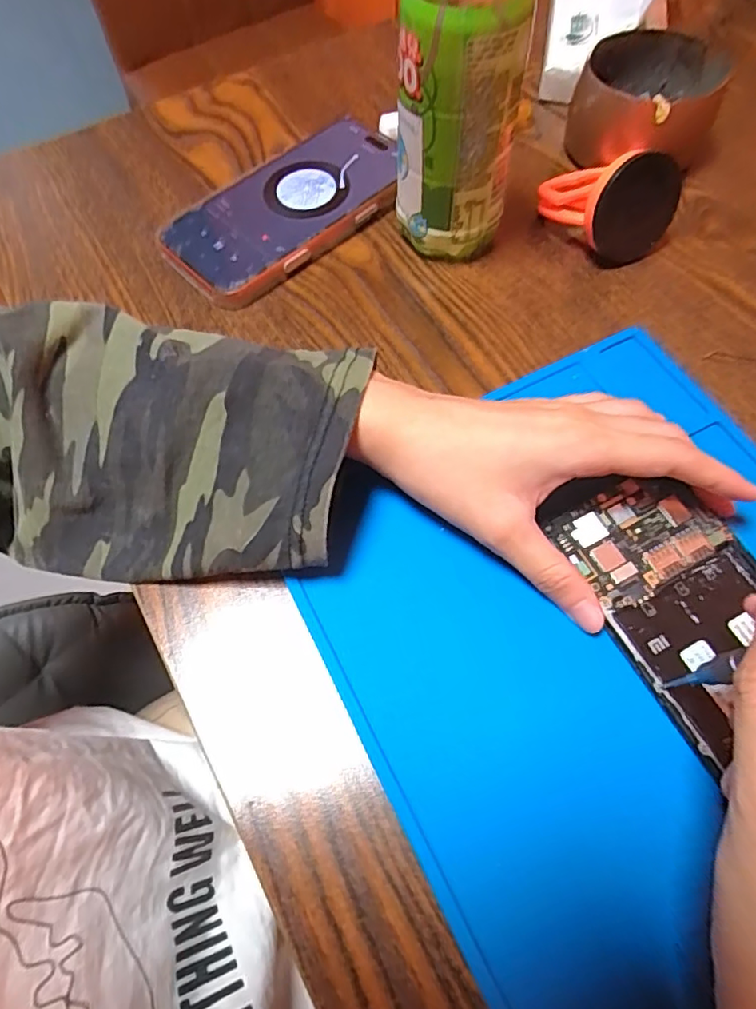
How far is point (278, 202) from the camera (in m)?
0.351
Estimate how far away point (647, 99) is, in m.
0.340
